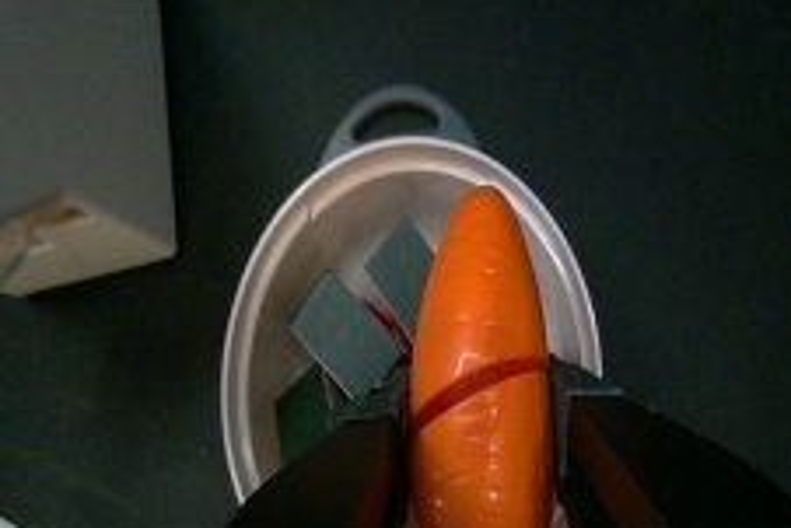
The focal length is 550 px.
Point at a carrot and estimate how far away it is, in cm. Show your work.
Pixel: (481, 393)
Opposite edges: (414, 417), (547, 417)
Apparent span = 547 - 414 = 133 px
Actual span: about 2.9 cm
Distance from the camera = focal length * actual span / apparent span = 550 * 2.9 / 133 = 12.0 cm
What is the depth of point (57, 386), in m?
0.215
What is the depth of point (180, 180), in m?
0.220
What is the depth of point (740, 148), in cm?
20.1
